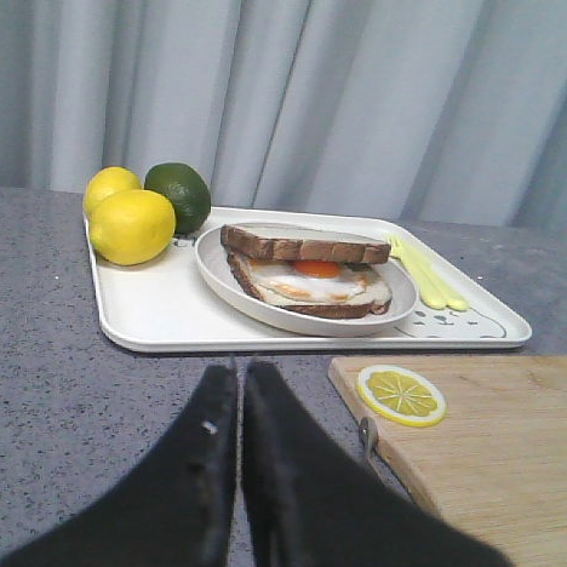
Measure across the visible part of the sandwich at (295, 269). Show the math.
Physical size ≈ 14.6 cm
Edge pixels: (227, 259), (386, 283)
Apparent size = √((386 − 227)² + (283 − 259)²) = 161 px
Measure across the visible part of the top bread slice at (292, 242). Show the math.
Physical size ≈ 15.2 cm
Edge pixels: (220, 239), (388, 247)
Apparent size = √((388 − 220)² + (247 − 239)²) = 168 px
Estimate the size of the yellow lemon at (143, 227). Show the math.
Physical size ≈ 7.5 cm
Edge pixels: (89, 227), (175, 227)
Apparent size = 175 − 89 = 86 px
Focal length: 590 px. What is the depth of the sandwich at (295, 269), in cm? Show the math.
Distance from the camera = focal length × physical size / apparent size = 590 × 14.6 / 161 = 53.5 cm
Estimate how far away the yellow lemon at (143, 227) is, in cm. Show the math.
Distance from the camera = focal length × physical size / apparent size = 590 × 7.5 / 86 = 51.5 cm
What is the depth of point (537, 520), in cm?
31.5
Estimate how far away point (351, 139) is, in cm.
77.9
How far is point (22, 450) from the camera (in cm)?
31.2
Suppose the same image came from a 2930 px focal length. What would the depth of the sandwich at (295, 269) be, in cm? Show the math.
Distance from the camera = focal length × physical size / apparent size = 2930 × 14.6 / 161 = 265.7 cm
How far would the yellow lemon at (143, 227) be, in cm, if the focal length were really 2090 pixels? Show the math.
Distance from the camera = focal length × physical size / apparent size = 2090 × 7.5 / 86 = 182.3 cm
